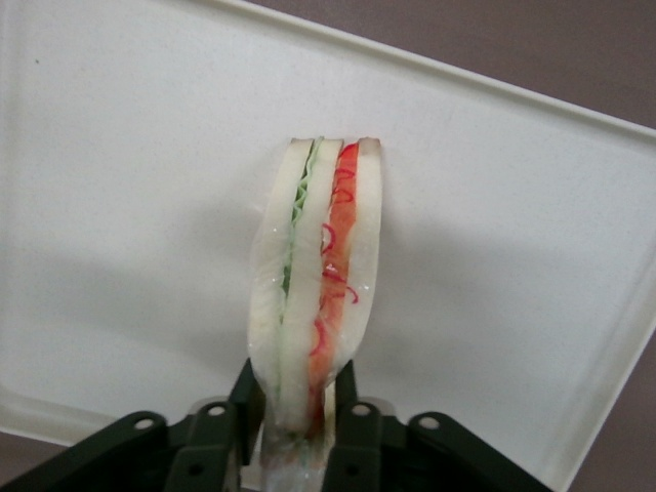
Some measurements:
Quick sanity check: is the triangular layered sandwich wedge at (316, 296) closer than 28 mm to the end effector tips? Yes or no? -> No
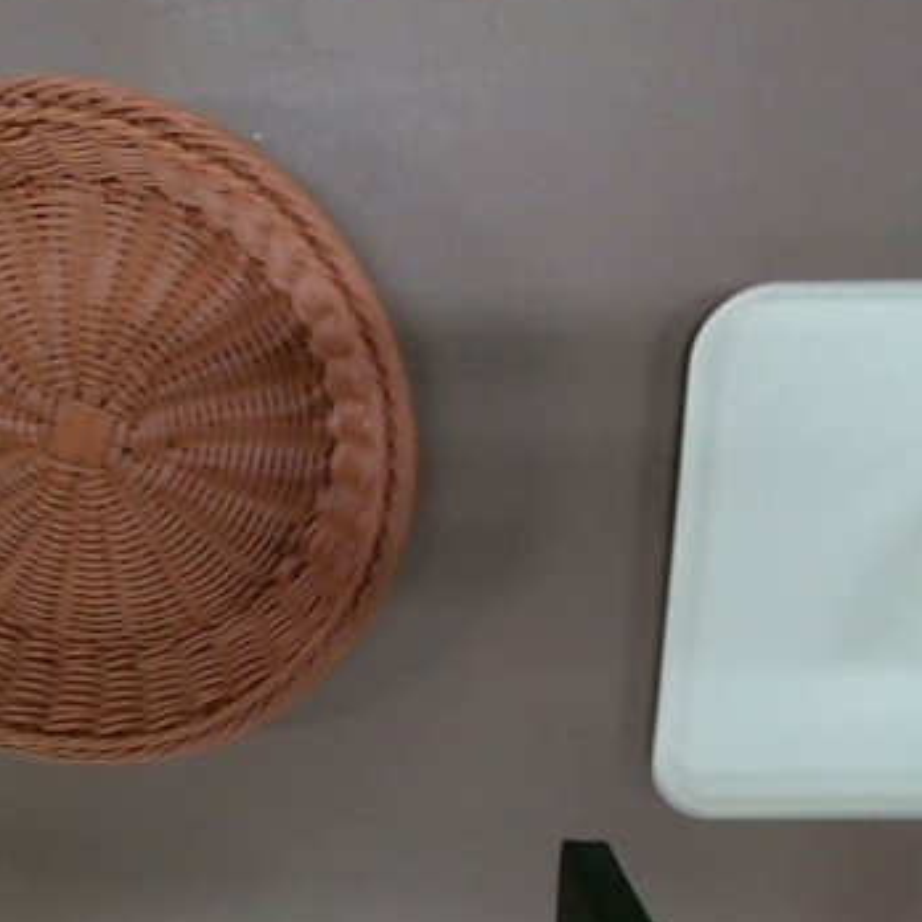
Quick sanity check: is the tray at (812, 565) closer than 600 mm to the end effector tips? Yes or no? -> Yes
